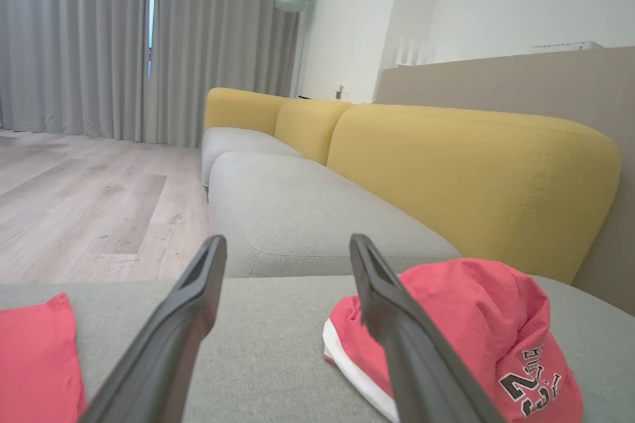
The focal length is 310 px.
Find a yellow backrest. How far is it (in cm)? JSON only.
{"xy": [503, 177], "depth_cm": 72.3}
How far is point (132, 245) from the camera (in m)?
1.218
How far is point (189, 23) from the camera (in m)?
3.068
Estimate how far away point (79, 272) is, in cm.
100.9
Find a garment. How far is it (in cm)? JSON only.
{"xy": [483, 300], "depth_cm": 24.5}
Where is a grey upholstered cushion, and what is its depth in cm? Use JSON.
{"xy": [289, 209], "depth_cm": 77.0}
